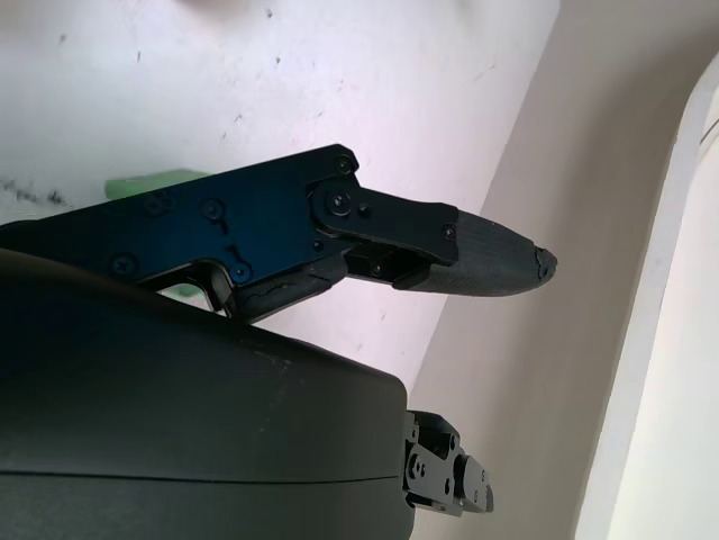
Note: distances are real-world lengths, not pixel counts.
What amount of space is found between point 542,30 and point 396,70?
536 millimetres

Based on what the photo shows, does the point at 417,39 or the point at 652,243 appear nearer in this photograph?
the point at 417,39

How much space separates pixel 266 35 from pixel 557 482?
68.0 centimetres

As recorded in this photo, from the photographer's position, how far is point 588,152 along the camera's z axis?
81.8 centimetres

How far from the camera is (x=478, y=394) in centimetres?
67.1

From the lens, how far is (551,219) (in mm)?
775

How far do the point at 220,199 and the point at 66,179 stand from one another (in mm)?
149

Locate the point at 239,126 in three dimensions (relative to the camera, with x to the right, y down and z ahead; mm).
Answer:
(-77, -85, 260)

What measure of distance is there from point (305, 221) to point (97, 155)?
15.8 centimetres

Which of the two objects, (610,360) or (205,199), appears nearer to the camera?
(205,199)

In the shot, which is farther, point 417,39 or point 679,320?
point 679,320

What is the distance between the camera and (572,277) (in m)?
0.745

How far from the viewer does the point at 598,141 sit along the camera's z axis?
82.6cm

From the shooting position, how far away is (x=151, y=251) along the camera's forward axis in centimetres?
7.4

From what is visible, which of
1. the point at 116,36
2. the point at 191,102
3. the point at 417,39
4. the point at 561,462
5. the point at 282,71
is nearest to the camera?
the point at 116,36

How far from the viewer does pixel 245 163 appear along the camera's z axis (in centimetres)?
27.1

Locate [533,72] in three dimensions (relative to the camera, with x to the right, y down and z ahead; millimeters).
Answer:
(298, -361, 798)

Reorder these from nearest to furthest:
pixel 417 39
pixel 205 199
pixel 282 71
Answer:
pixel 205 199 < pixel 282 71 < pixel 417 39

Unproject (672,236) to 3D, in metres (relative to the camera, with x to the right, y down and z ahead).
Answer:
(0.469, -0.053, 0.677)

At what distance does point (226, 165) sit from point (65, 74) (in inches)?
3.64

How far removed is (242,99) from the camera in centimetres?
25.6

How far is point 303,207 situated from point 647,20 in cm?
110.4

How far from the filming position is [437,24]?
17.21 inches
